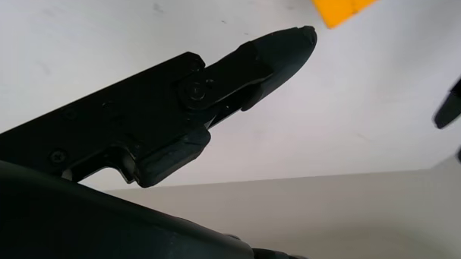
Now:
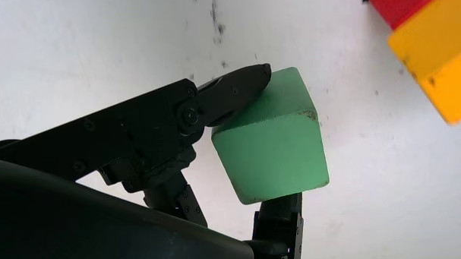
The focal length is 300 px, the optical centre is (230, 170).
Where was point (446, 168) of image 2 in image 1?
[339, 79]
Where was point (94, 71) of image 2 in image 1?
out of view
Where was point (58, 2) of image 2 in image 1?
out of view
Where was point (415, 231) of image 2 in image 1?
[317, 136]
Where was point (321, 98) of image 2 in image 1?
[244, 5]
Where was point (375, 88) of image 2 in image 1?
[286, 0]
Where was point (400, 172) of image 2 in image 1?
[305, 79]
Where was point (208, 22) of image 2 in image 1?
out of view
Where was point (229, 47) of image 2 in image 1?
out of view
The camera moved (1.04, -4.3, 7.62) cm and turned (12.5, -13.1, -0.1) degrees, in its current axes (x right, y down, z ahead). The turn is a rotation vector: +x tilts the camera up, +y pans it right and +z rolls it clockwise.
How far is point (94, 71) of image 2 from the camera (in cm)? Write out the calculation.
In image 1: out of view, so can't triangulate
Depth: about 24.7 cm
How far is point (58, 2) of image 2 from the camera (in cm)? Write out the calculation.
In image 1: out of view, so can't triangulate
Depth: about 20.5 cm
